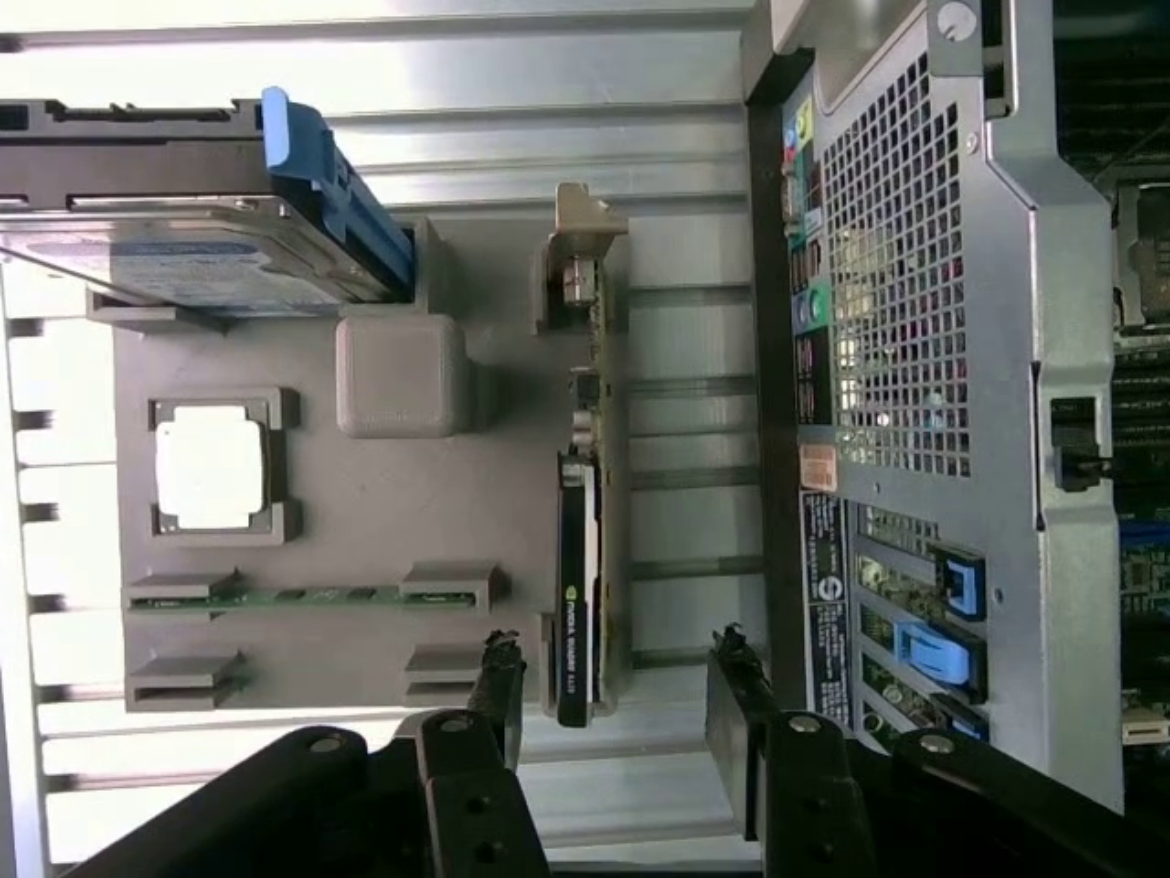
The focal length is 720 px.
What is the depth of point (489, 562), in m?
0.31
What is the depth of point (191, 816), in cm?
8.0
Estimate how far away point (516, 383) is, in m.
0.31
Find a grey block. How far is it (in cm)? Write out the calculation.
Location: (404, 366)
Endpoints: (404, 315), (404, 438)
Size in the image = 438 - 315 = 123 px
Physical size ≈ 2.9 cm
Depth = focal length × physical size / size in the image = 720 × 2.9 / 123 = 17.0 cm
